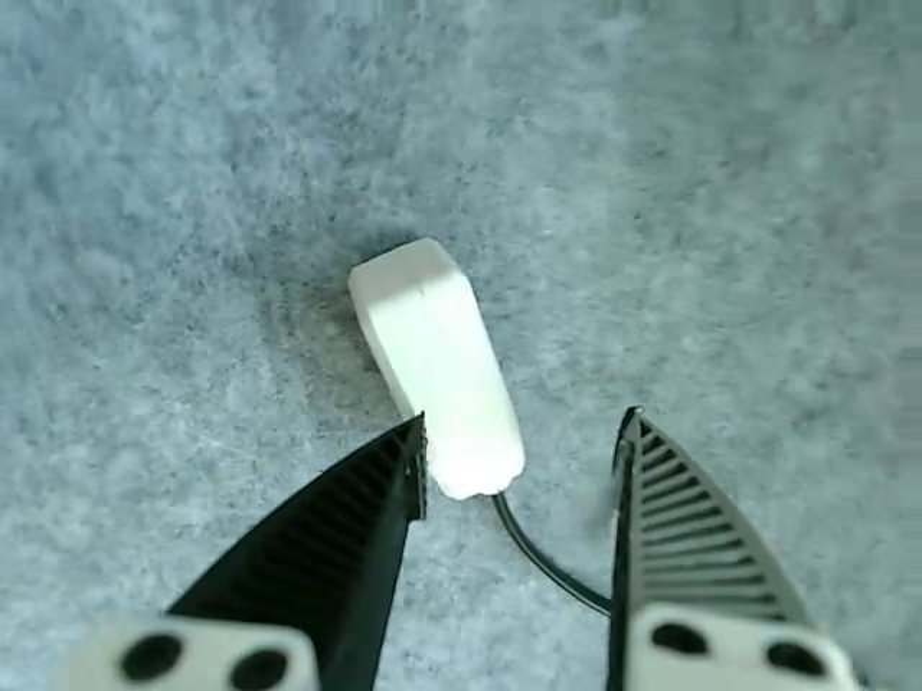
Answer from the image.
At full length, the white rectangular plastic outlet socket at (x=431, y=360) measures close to 5.6 cm.
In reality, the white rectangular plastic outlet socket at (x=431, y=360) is 2.3 cm wide.
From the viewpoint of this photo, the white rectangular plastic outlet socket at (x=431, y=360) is 12.4 cm away.
